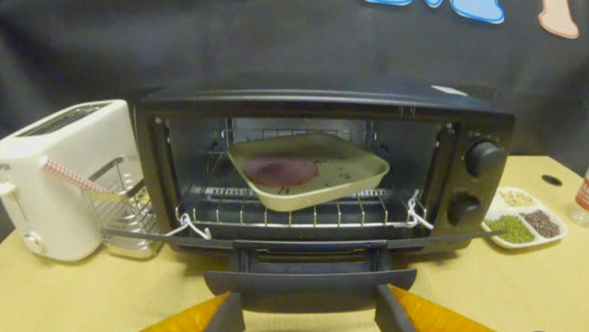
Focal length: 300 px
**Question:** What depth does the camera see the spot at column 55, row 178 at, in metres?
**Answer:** 0.256

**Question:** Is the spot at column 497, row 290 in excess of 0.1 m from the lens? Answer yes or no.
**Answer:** Yes.

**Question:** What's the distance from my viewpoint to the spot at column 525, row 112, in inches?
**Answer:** 23.4

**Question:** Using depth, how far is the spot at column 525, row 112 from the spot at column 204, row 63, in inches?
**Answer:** 31.7

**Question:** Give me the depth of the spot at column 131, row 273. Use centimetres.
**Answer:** 28.4

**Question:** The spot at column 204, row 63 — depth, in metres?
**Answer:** 0.537

